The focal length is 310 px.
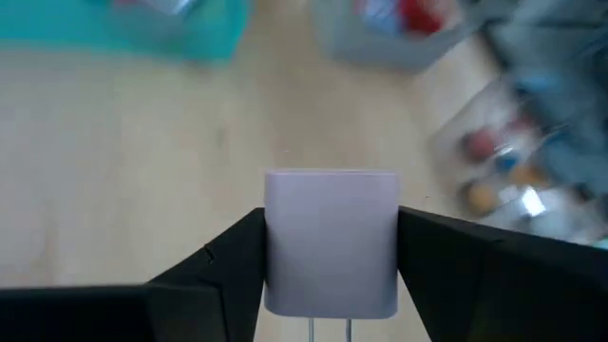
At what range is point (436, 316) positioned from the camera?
0.076m

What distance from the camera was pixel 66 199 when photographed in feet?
0.769

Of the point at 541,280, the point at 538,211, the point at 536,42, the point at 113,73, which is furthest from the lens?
the point at 536,42

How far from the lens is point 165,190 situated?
26.1 cm

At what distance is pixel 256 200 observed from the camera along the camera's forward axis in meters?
0.284

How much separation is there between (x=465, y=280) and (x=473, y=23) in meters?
0.437

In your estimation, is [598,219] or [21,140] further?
[598,219]

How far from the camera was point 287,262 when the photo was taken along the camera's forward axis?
0.288ft

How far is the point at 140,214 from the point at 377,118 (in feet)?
0.902

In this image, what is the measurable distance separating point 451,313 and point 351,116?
1.019ft

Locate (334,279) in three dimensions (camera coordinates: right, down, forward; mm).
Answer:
(9, 31, 88)

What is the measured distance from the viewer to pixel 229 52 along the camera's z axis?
32.7 cm

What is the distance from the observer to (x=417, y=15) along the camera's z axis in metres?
0.387

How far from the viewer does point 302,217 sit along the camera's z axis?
0.291 ft

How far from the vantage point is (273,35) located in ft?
1.231

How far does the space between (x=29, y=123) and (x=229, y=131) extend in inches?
6.26

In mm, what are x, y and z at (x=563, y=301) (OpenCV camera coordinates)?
(36, 18, 43)

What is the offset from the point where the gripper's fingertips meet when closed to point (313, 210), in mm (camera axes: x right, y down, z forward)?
(-7, -7, -20)

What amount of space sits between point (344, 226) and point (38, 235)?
9.55 inches

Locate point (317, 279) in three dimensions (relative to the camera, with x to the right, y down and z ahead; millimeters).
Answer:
(4, 31, 88)

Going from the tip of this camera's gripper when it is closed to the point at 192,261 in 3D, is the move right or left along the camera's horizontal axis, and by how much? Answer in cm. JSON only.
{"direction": "left", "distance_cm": 3.5}

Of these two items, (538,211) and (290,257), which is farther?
(538,211)

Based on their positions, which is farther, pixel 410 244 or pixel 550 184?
pixel 550 184

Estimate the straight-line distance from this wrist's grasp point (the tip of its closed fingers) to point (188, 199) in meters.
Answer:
0.190

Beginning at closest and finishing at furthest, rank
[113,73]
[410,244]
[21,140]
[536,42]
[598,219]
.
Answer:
[410,244]
[21,140]
[113,73]
[598,219]
[536,42]

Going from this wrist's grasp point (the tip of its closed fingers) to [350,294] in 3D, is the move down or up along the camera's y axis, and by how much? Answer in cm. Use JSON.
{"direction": "down", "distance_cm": 1.7}

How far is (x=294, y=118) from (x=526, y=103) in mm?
258
